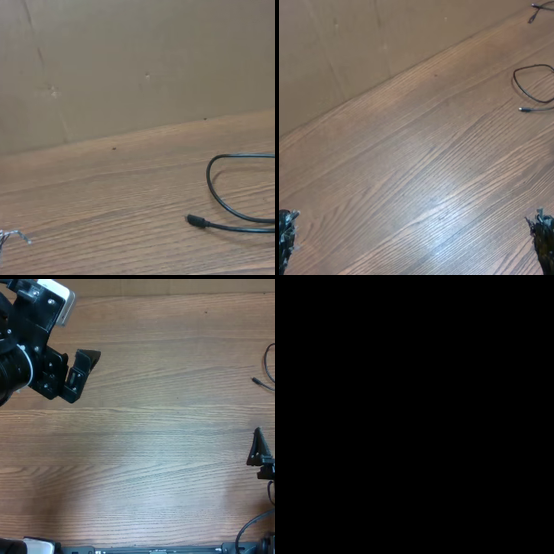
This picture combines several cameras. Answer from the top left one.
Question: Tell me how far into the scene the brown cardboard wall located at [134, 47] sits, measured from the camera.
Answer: approx. 57.4 cm

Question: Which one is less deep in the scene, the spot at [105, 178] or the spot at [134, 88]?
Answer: the spot at [105, 178]

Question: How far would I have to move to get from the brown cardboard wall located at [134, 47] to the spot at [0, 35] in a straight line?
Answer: approx. 25.1 cm

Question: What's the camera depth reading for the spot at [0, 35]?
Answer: approx. 57.1 cm

